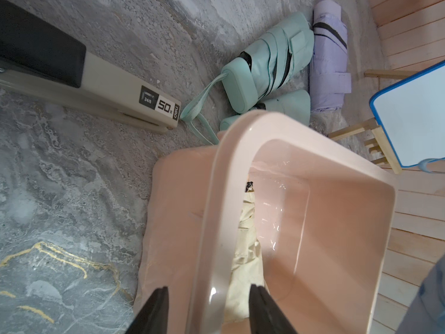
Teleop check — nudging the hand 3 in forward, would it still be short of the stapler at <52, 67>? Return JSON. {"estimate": false}
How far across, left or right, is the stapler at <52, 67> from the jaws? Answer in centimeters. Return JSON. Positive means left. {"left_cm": 8.8}
